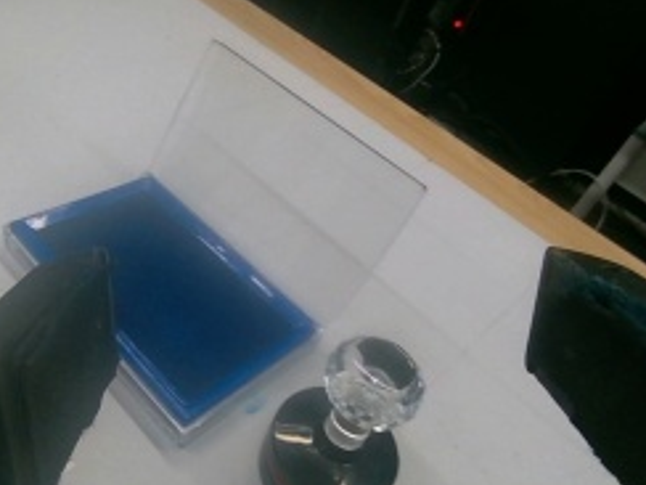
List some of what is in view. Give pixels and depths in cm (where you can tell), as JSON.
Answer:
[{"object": "stamp", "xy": [332, 441], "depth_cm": 21.2}, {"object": "clear knob", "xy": [371, 388]}]

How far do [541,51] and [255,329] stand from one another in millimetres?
1699

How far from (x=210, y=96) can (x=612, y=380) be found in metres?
0.254

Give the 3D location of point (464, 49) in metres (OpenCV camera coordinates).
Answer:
(0.454, -0.625, 1.930)

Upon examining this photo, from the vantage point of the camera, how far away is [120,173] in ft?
1.105

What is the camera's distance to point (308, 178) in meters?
0.279

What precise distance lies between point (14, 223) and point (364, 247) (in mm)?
166

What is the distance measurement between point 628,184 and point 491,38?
609mm

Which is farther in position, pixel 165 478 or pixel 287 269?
pixel 287 269

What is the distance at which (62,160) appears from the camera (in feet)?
1.077

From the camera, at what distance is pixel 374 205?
0.868 feet

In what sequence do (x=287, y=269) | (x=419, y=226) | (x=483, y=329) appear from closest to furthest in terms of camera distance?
1. (x=287, y=269)
2. (x=483, y=329)
3. (x=419, y=226)

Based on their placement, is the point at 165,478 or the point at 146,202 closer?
the point at 165,478

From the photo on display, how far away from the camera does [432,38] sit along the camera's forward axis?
6.156 ft

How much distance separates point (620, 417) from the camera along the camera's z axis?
81mm

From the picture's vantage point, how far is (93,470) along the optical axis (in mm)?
206

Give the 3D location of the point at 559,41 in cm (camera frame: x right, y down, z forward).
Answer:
(65.2, -55.6, 167.0)

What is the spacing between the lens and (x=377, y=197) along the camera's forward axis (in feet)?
0.864
